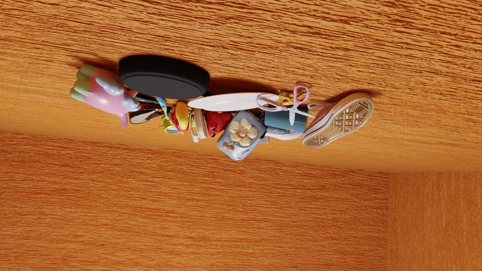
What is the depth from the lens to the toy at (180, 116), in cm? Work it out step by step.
Edge pixels: (180, 101), (180, 131)
Actual size across the line of sight: about 9.8 cm
Apparent size = 131 - 101 = 30 px
Focal length: about 350 px
Depth = focal length * actual size / apparent size = 350 * 9.8 / 30 = 114.3 cm
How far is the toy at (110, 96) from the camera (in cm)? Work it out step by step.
Edge pixels: (77, 72), (139, 109)
Actual size across the line of sight: about 17.9 cm
Apparent size = sqrt((139 - 77)^2 + (109 - 72)^2) = 72 px
Depth = focal length * actual size / apparent size = 350 * 17.9 / 72 = 87.0 cm
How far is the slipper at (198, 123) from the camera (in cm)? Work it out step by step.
Edge pixels: (193, 108), (198, 141)
Actual size across the line of sight: about 11.4 cm
Apparent size = sqrt((198 - 193)^2 + (141 - 108)^2) = 33 px
Depth = focal length * actual size / apparent size = 350 * 11.4 / 33 = 120.9 cm
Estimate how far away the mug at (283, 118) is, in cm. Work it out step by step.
Edge pixels: (265, 114), (306, 120)
Actual size across the line of sight: about 12.4 cm
Apparent size = sqrt((306 - 265)^2 + (120 - 114)^2) = 41 px
Depth = focal length * actual size / apparent size = 350 * 12.4 / 41 = 105.9 cm
